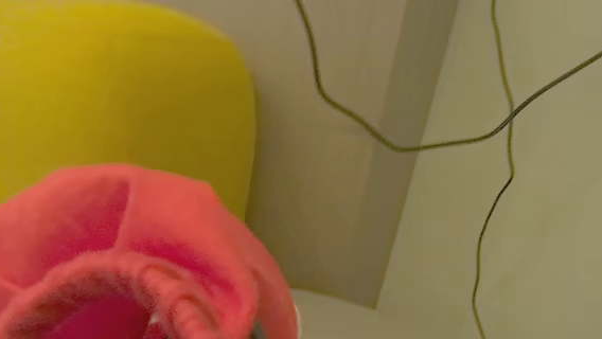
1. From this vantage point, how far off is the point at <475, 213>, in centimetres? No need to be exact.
88 centimetres or so.
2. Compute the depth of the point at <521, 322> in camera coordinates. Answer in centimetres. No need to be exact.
Roughly 87 centimetres.
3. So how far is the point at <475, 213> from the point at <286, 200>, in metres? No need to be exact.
I get 0.33 metres.
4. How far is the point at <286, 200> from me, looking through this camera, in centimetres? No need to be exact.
74 centimetres.
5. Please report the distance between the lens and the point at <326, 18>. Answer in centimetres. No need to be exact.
It's roughly 70 centimetres from the lens.
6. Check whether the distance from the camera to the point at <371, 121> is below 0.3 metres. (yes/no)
No.
